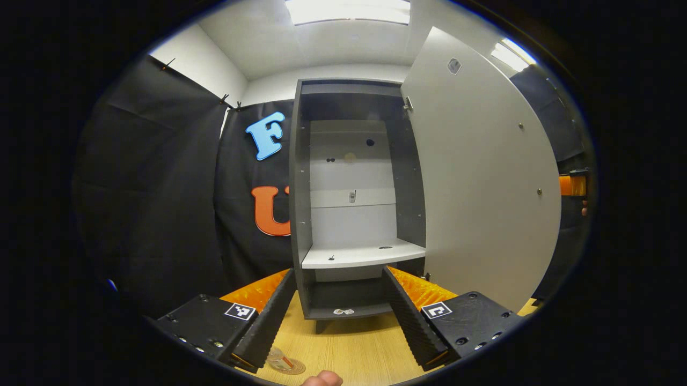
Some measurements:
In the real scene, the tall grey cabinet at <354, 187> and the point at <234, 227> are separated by 68.5 centimeters, point to point.
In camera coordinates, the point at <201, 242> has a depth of 63.1 centimeters.
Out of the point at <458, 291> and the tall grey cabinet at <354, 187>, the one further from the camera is the tall grey cabinet at <354, 187>.
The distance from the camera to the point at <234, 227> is 78.8 centimeters.
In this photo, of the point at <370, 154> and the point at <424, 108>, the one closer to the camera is the point at <424, 108>.
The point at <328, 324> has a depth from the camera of 45.0 centimeters.
